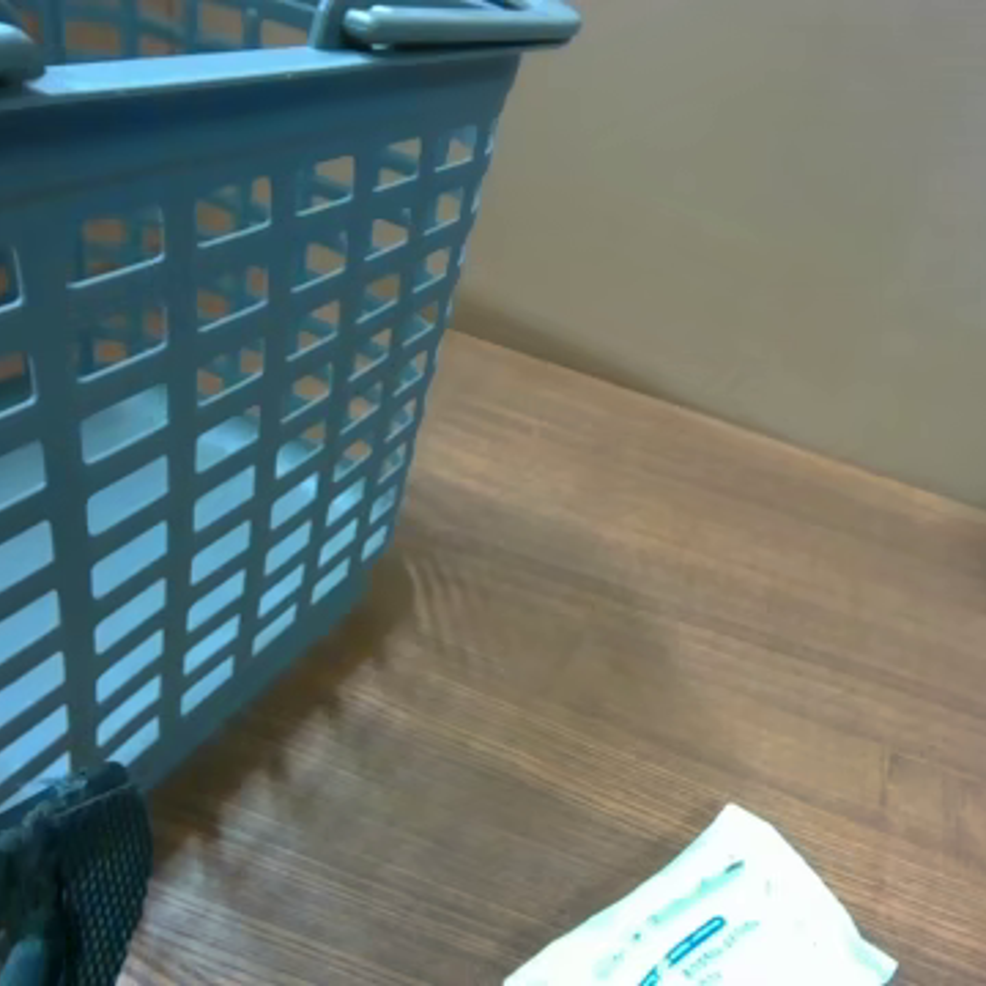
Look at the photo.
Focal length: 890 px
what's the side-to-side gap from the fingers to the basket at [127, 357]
Should be 4.4 inches left.
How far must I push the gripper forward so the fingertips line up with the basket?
Looks like 5.4 inches.
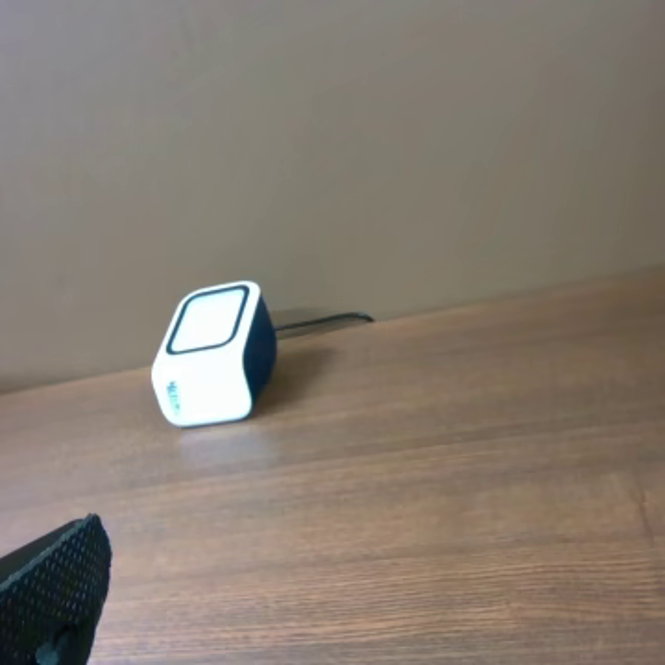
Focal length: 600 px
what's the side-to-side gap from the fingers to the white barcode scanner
Should be 6.2 inches left.
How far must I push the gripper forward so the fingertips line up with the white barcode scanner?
Looks like 15.1 inches.
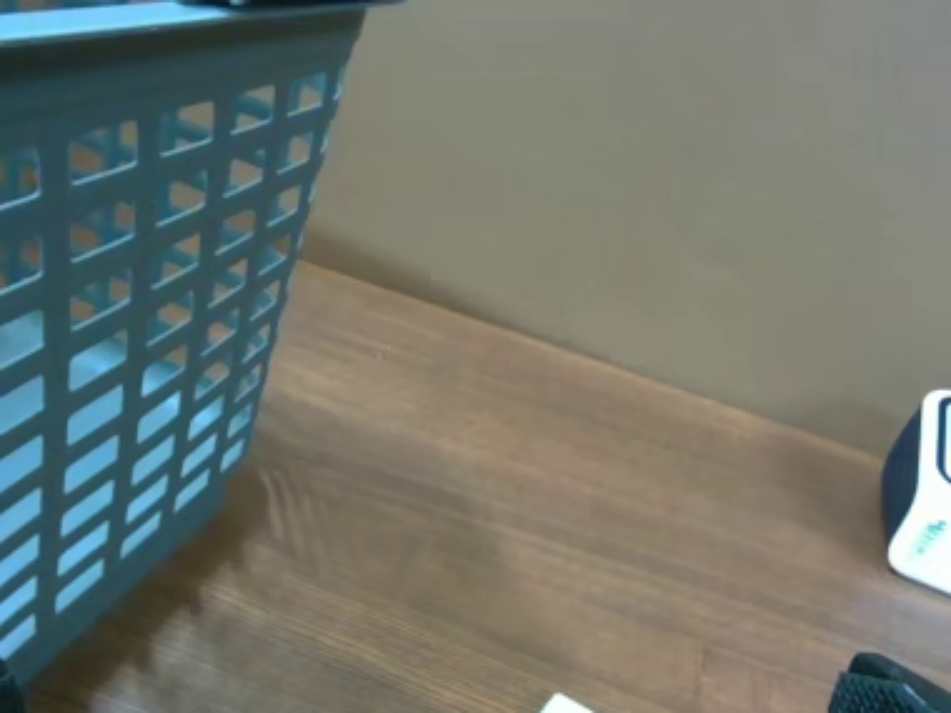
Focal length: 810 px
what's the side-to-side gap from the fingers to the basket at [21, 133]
Should be 3.7 inches left.
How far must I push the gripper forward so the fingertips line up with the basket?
Looks like 4.8 inches.
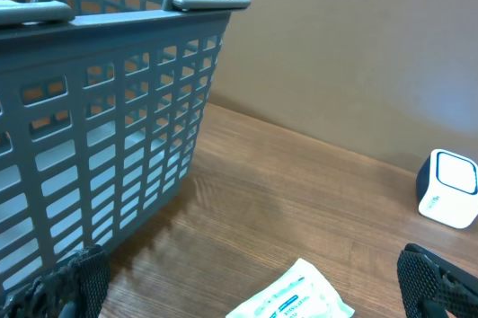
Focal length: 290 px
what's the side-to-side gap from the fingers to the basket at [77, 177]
Should be 5.1 inches left.
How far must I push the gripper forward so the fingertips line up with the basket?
Looks like 4.5 inches.
